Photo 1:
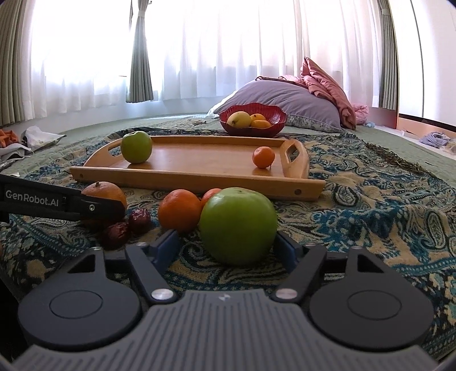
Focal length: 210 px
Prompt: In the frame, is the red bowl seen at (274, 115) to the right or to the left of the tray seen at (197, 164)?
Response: right

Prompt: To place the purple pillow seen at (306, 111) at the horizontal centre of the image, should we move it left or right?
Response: left

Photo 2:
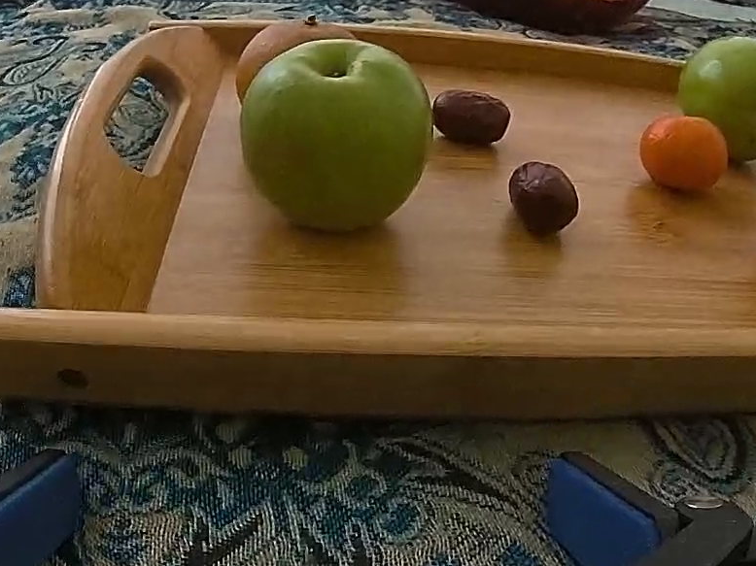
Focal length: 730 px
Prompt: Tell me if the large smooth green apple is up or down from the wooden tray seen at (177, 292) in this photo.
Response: up

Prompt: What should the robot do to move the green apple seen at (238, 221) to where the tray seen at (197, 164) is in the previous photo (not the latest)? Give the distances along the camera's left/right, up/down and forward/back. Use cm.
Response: left: 5.4 cm, up: 5.3 cm, forward: 20.8 cm

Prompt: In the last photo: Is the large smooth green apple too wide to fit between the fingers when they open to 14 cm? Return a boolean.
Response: false

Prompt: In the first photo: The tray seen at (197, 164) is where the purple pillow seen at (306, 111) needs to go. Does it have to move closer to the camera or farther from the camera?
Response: closer

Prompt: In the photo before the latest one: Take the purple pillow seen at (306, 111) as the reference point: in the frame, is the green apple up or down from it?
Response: down

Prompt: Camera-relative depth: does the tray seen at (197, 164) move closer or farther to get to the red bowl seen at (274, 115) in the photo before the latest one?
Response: farther

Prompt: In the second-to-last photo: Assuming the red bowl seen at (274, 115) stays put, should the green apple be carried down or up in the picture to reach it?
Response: up

